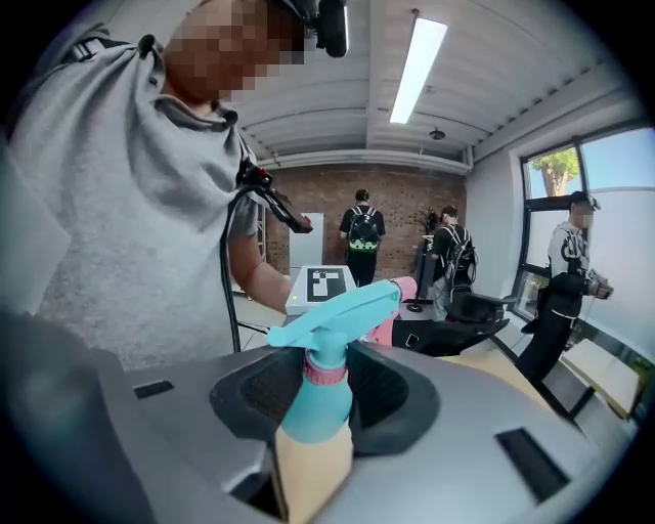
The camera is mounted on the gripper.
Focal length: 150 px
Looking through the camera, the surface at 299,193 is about 9 ft away.
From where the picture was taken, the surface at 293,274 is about 8 ft away.
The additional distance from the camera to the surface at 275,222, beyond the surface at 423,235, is 2 ft.
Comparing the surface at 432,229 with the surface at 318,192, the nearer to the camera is the surface at 432,229.
